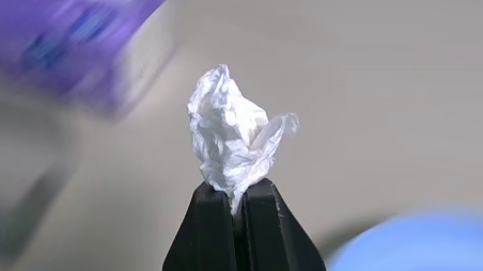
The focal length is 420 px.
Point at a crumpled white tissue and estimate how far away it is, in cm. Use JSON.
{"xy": [235, 134], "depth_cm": 11.1}
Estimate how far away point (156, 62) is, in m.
0.352
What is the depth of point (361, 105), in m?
0.366
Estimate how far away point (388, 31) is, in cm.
45.3
